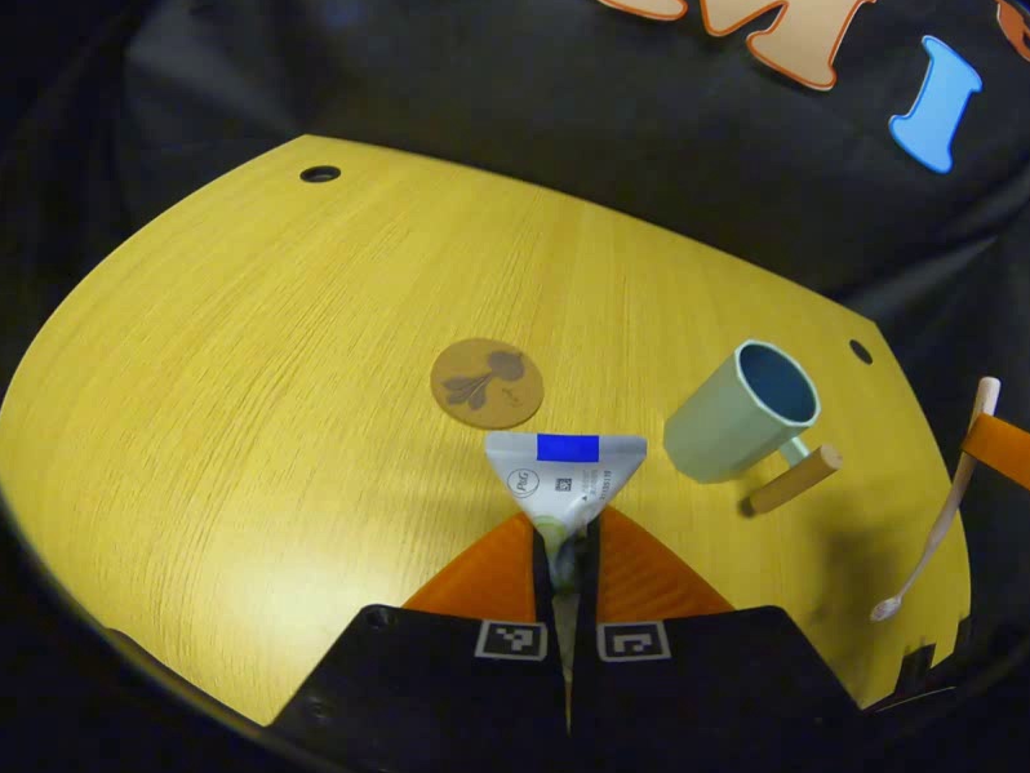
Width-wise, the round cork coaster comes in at 8 centimeters.
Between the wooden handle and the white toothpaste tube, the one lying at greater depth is the wooden handle.
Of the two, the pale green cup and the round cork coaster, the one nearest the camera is the pale green cup.
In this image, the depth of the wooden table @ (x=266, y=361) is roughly 23 centimeters.
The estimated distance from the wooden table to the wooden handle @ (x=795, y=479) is 36 centimeters.
